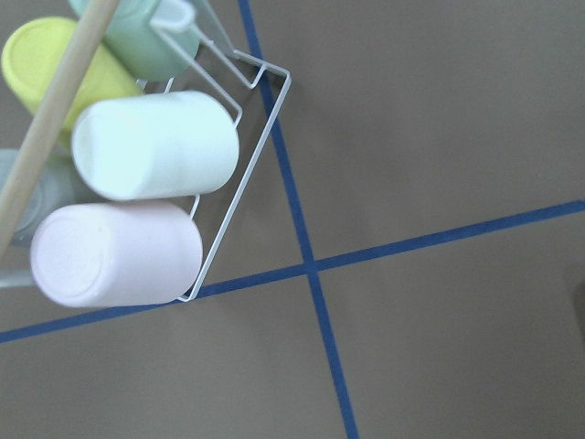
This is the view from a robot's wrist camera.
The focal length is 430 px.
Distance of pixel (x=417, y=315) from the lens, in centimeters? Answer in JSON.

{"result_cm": 36.2}

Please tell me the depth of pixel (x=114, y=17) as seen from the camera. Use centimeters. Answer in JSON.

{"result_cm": 24.0}

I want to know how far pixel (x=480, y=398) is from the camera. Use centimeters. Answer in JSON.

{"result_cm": 35.1}

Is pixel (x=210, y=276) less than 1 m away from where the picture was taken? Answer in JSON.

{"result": true}

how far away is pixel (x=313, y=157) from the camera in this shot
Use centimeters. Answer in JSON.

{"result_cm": 38.4}

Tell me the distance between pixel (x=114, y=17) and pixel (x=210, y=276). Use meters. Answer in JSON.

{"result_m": 0.223}

